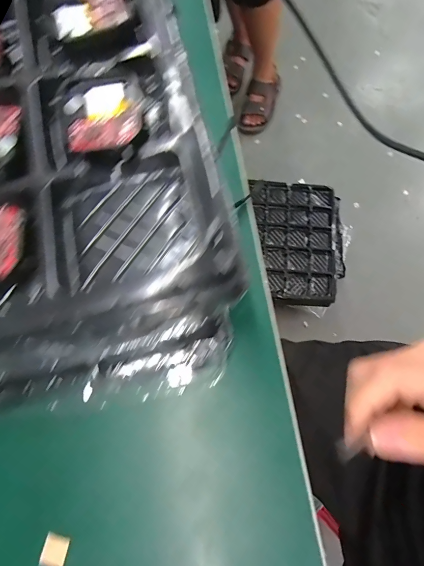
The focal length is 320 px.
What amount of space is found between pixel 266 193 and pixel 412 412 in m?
0.798

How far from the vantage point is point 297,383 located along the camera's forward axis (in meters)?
0.398

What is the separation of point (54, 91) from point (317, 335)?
0.916m

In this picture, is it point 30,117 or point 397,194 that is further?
point 397,194

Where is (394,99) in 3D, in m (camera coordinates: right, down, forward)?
(0.681, -0.681, 1.214)

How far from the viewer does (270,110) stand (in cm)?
114.3

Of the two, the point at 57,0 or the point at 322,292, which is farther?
the point at 322,292

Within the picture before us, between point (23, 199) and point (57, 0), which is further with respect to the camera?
point (57, 0)

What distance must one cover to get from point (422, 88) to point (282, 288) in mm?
952

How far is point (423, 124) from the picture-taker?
1143 mm

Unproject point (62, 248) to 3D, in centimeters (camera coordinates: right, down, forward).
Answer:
(-6.5, -1.5, 14.3)

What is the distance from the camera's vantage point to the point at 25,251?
0.133 meters

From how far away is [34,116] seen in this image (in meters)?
0.154

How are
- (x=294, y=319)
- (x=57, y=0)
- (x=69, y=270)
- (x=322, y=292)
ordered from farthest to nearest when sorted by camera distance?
(x=294, y=319) → (x=322, y=292) → (x=57, y=0) → (x=69, y=270)

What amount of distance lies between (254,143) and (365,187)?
43.6 centimetres

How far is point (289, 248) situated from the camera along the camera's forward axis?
0.852 m

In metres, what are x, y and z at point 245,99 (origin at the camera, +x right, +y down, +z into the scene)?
(0.113, -0.612, 1.093)

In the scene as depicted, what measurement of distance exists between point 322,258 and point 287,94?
2.160ft

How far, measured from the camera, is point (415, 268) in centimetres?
100.6

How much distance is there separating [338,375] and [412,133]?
3.796 ft

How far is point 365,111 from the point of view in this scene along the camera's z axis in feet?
4.051

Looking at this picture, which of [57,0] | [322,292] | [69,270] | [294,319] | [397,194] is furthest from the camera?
[397,194]

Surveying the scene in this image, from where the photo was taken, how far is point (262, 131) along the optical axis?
1154 millimetres
